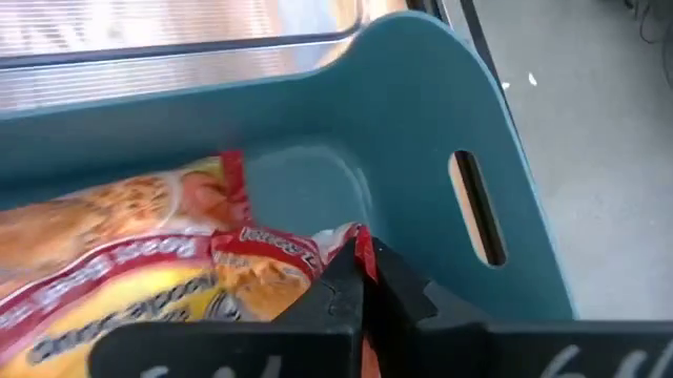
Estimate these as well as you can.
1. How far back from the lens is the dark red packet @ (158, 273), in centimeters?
About 16cm
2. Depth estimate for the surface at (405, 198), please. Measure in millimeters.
About 213mm
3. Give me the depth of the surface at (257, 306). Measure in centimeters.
About 17cm
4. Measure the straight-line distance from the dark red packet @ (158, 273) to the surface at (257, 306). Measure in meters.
About 0.05m
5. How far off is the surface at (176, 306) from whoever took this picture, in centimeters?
About 15cm
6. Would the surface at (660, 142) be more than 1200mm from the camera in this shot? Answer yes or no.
Yes
